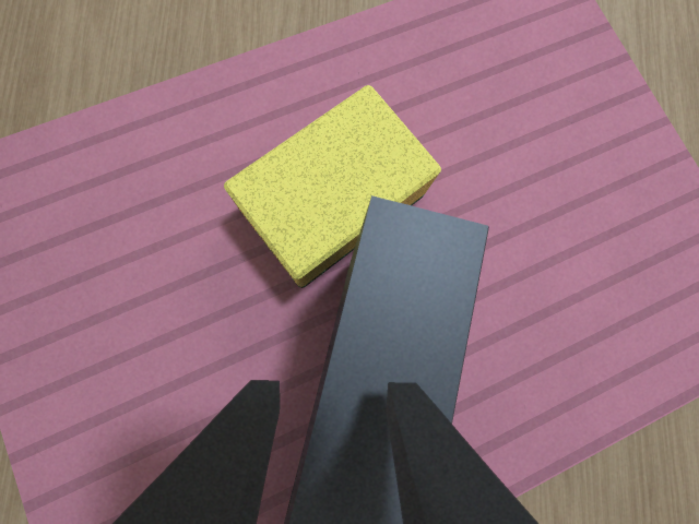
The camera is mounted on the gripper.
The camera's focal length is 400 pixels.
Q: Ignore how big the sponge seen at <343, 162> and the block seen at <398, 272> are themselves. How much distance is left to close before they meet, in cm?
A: 0.4 centimeters
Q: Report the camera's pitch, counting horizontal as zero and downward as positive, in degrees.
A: 79 deg
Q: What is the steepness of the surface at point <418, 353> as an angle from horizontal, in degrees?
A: 0 deg
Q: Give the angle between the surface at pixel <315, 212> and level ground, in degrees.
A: 0 deg
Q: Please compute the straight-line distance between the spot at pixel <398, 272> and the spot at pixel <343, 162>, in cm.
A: 10.0 centimeters
